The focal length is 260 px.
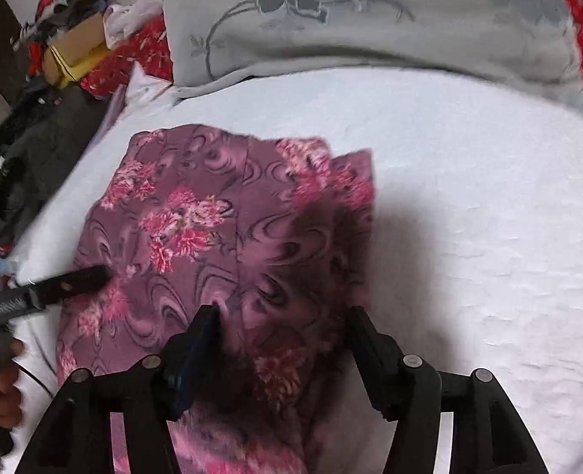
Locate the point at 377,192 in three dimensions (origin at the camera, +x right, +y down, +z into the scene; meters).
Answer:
(0.056, -0.030, 0.164)

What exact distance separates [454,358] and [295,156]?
0.478 feet

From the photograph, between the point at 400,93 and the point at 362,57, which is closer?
the point at 400,93

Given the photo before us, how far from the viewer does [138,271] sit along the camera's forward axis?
5.14 inches

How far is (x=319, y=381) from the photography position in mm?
109

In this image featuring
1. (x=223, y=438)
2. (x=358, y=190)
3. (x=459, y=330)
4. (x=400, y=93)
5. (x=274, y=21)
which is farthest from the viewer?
(x=274, y=21)

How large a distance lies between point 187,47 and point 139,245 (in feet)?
1.15

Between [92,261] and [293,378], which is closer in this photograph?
[293,378]

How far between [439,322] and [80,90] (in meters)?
0.86

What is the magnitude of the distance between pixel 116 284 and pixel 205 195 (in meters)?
0.08

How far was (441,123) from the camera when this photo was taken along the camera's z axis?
0.18m

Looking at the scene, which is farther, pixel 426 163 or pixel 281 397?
pixel 426 163

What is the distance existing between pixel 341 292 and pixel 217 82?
0.38 metres

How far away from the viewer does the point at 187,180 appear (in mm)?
154

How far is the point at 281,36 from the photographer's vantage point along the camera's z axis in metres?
0.26

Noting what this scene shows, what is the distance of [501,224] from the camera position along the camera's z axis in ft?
0.41

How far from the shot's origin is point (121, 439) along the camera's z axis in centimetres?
8.9

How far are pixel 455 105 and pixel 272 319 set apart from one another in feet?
0.80

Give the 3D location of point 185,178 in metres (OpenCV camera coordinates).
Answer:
(-0.068, -0.038, 0.156)

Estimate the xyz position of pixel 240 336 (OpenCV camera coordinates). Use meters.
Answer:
(-0.021, 0.043, 0.105)

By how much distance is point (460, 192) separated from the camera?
0.15m

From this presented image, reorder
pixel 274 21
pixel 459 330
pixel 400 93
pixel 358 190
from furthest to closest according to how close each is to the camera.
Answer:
pixel 274 21
pixel 400 93
pixel 358 190
pixel 459 330

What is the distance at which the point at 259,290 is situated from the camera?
115 mm
